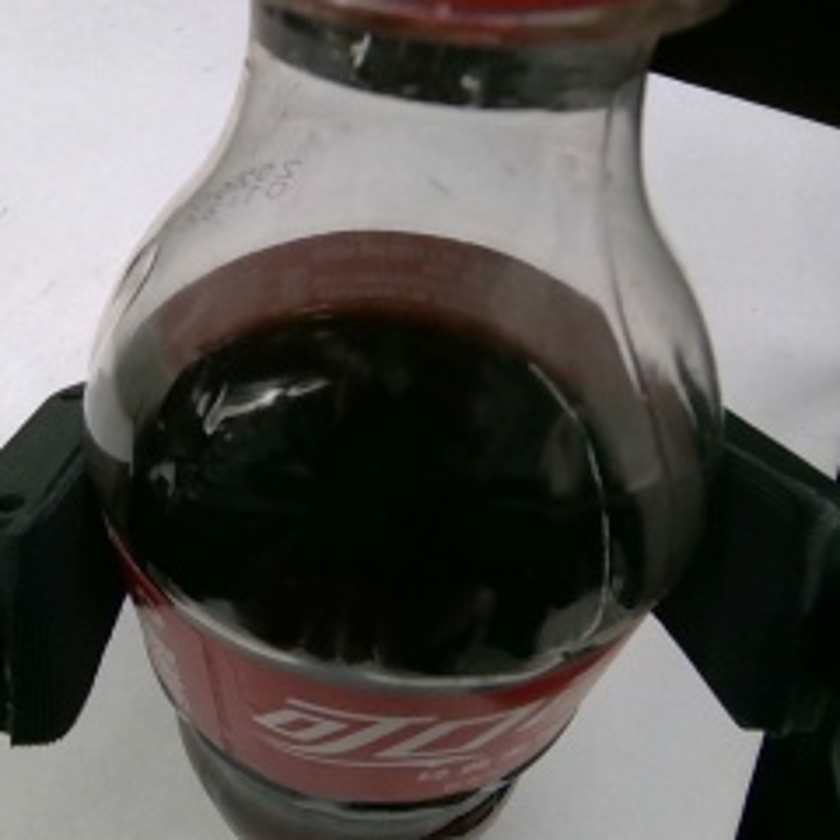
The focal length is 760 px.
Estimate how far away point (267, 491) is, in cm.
6.9
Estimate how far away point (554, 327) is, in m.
0.07
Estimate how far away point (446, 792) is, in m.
0.09
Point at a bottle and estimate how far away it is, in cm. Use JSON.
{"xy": [404, 404], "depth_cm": 6.7}
